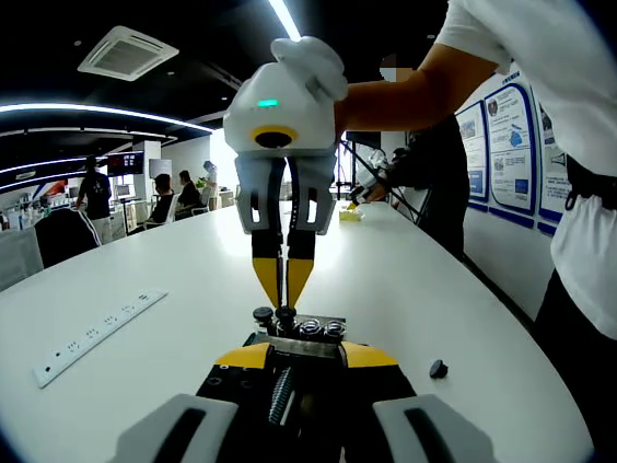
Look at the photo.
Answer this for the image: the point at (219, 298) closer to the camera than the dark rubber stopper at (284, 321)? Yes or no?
no
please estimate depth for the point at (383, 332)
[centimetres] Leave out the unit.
25.1
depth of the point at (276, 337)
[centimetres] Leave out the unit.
18.9
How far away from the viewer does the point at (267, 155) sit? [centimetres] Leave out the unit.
18.9
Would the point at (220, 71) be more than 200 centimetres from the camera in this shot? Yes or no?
yes
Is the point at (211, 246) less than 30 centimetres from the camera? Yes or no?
no
